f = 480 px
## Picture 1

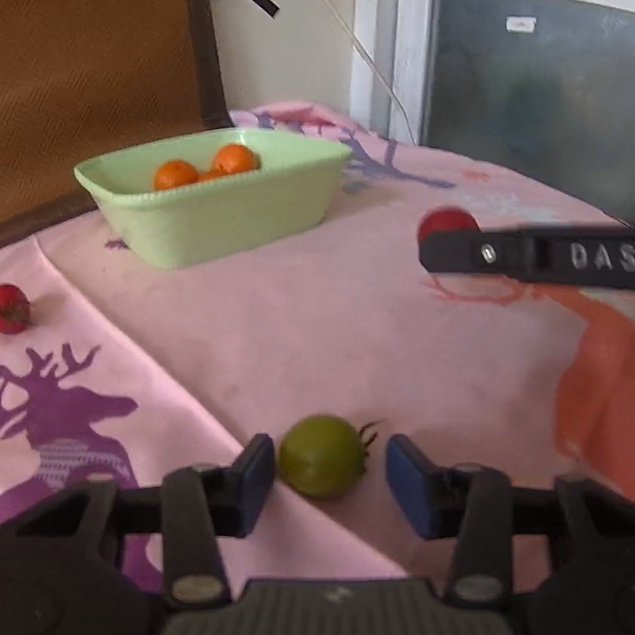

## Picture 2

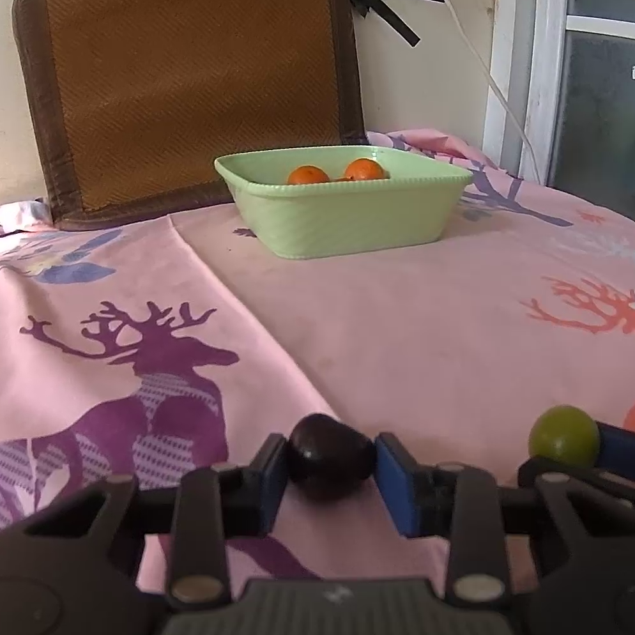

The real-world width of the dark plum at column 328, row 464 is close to 28 millimeters.
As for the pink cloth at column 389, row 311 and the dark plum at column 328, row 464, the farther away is the pink cloth.
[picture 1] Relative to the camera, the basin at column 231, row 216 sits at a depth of 273 millimeters.
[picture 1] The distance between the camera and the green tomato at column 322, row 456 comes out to 142 millimeters.
